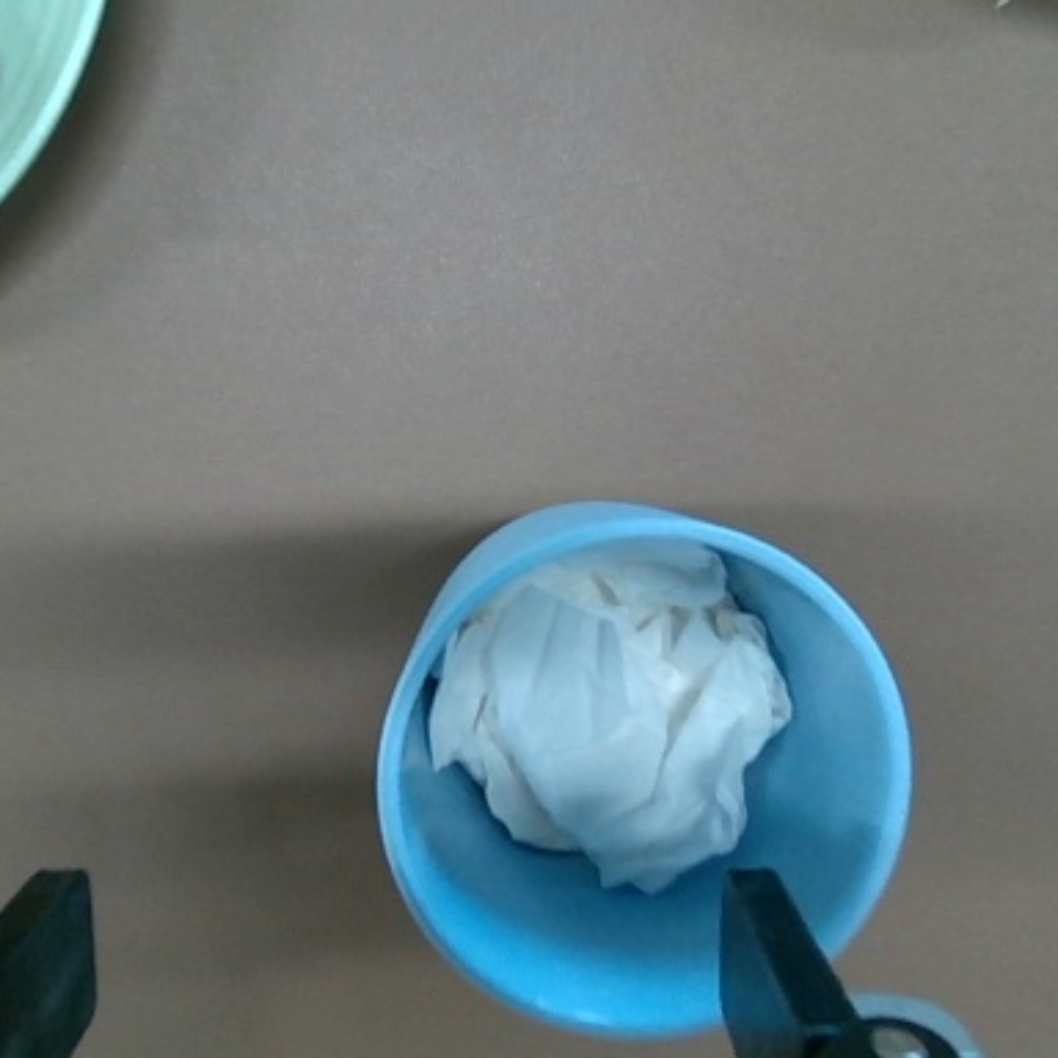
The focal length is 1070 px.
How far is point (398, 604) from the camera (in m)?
0.256
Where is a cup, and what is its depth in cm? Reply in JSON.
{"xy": [599, 960], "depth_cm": 18.1}
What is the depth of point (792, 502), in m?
0.257
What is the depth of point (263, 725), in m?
0.257
